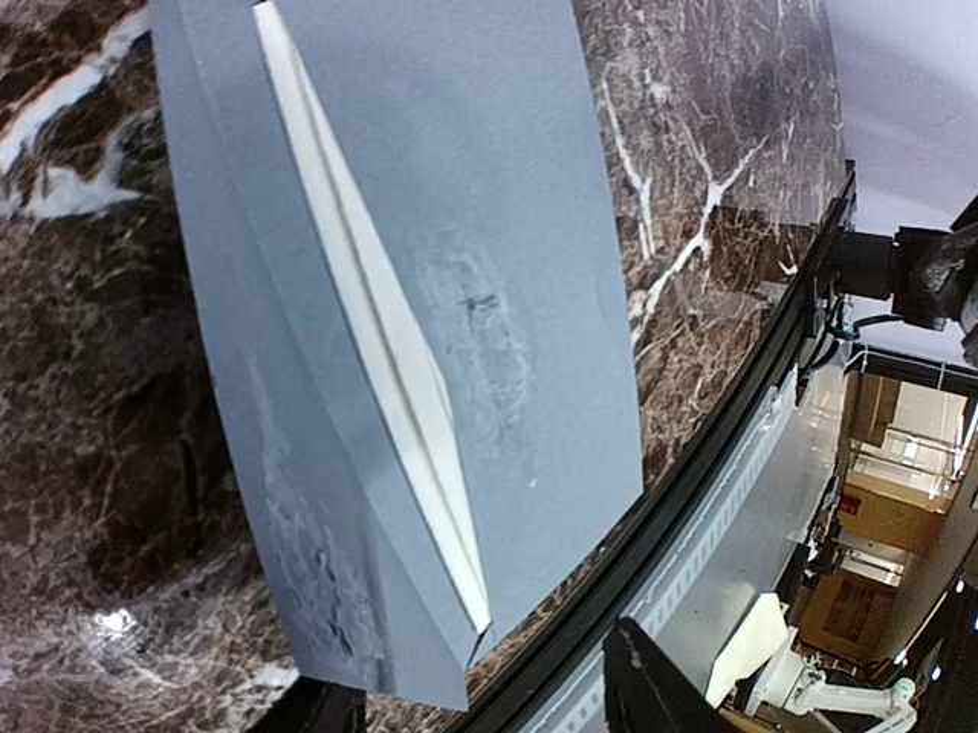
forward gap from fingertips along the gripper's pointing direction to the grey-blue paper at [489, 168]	2.9 inches
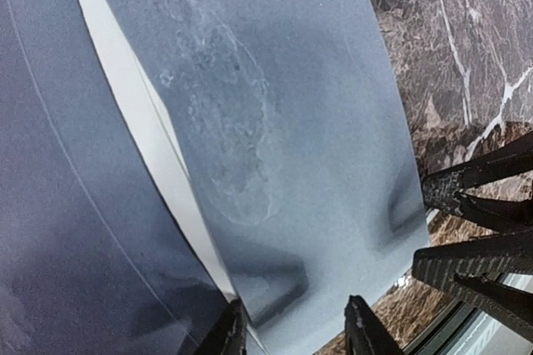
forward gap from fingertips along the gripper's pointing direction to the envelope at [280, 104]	1.1 inches
